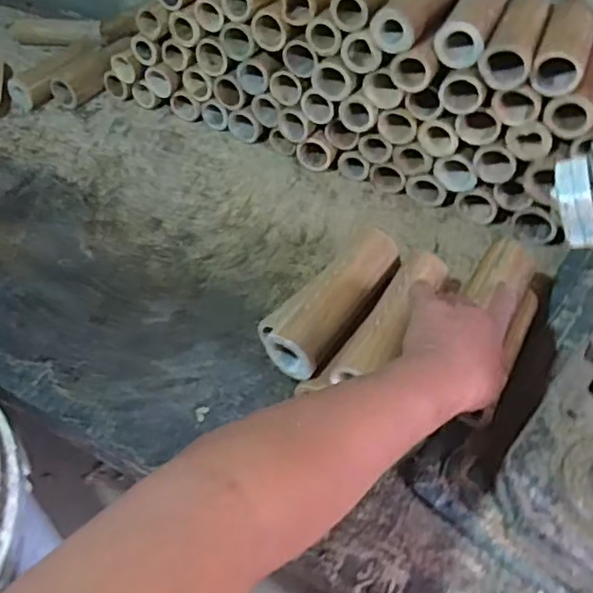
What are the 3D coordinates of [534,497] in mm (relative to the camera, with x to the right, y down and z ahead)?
(200, 164, 588)

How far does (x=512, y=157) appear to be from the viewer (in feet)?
2.562

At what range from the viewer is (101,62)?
1023 millimetres

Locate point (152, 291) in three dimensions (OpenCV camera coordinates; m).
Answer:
(-0.180, -0.013, 0.764)

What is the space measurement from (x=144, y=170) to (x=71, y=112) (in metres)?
0.199

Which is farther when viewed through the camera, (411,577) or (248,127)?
(248,127)

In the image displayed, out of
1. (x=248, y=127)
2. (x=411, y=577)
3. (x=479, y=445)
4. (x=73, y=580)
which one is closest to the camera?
(x=73, y=580)

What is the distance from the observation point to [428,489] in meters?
0.622

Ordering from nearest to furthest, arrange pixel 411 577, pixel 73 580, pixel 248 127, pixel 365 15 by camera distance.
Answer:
pixel 73 580
pixel 411 577
pixel 365 15
pixel 248 127

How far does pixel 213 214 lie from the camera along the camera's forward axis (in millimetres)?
862

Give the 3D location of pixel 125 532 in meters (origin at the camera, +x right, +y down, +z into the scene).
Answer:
(-0.083, 0.108, 0.311)

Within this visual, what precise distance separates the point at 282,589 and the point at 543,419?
602 mm

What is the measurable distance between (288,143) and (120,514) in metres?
0.699

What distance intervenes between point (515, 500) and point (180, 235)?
493 mm

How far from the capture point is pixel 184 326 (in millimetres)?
738

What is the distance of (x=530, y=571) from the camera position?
586 mm

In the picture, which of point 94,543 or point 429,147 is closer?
point 94,543

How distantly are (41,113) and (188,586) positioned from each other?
89.0 cm

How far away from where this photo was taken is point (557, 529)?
1.880ft

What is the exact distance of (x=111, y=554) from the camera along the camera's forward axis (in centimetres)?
29.8

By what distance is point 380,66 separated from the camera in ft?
2.484

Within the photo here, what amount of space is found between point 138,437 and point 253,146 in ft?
1.614

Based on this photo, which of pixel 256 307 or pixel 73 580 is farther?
pixel 256 307
